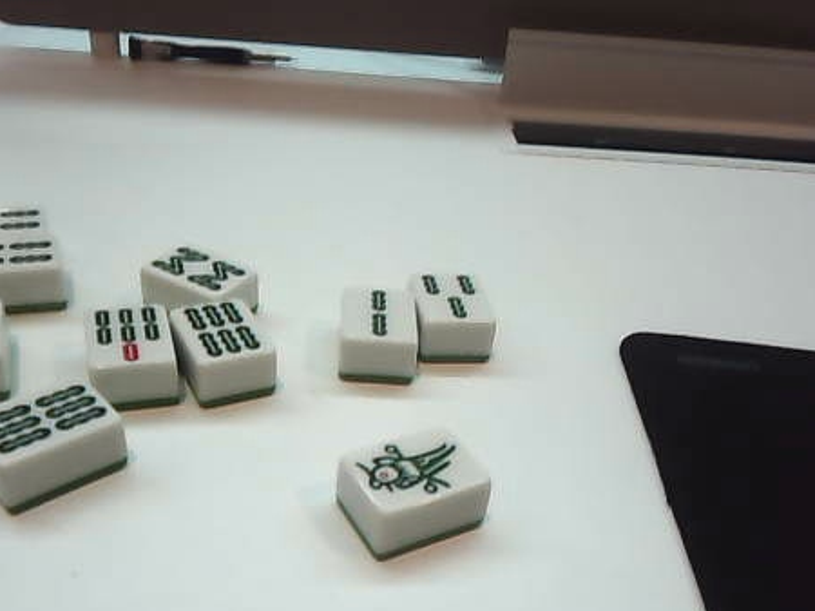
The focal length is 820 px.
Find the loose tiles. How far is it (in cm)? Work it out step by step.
Location: (136, 361)
Opposite edges: (87, 360), (173, 354)
Size in the image = sqrt((173 - 87)**2 + (360 - 354)**2) = 86 px
True size ~ 3.2 cm
Depth = focal length * true size / size in the image = 820 * 3.2 / 86 = 30.5 cm
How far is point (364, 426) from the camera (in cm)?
32.5
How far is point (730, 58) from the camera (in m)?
0.644
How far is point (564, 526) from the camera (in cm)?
28.9
